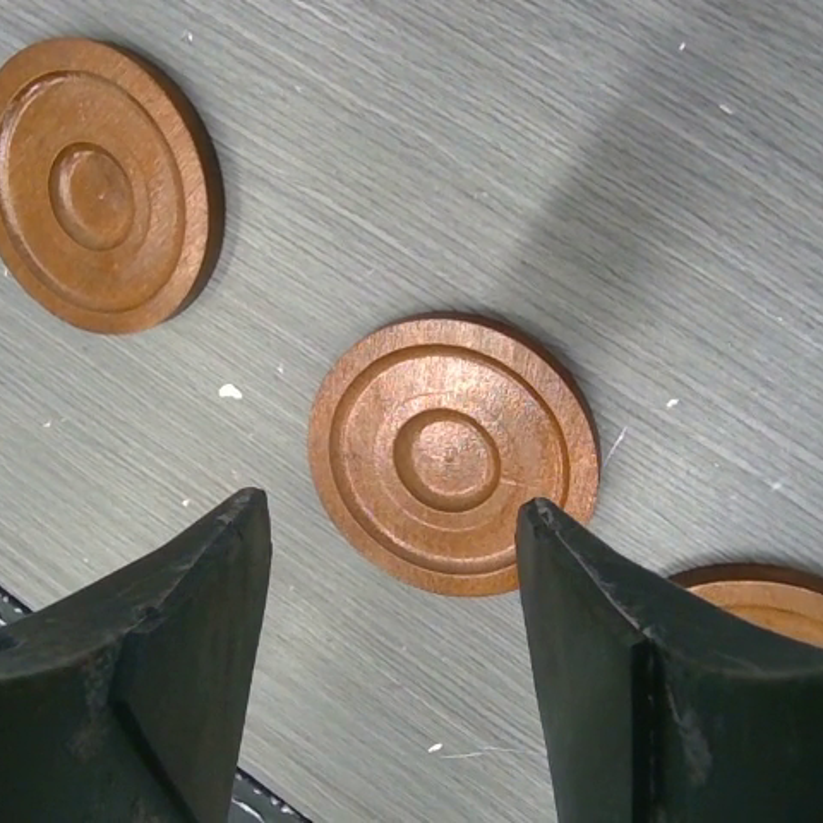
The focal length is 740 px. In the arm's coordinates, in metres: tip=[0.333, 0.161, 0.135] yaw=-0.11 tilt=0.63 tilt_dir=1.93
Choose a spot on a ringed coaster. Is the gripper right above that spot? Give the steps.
Ringed coaster: pixel (98, 187)
Spot straight below the gripper: (500, 371)
Gap right in the picture ≈ -0.160 m
Gap up in the picture ≈ 0.060 m
Picture right, in the arm's axes = (cos(yaw), sin(yaw)) = (cos(-0.11), sin(-0.11)) = (0.994, -0.110)
Picture up, in the arm's axes = (-sin(yaw), cos(yaw)) = (0.110, 0.994)
Move = gap right × picture right + gap up × picture up = -0.160 × (0.994, -0.110) + 0.060 × (0.110, 0.994) = (-0.152, 0.077) m
New position = tip + move = (0.333, 0.161) + (-0.152, 0.077) = (0.181, 0.238) m
Distance to move = √((-0.152)² + 0.077²) = 0.170 m
Lined up (within 0.02 m)? 0.170 ≥ 0.02, so no
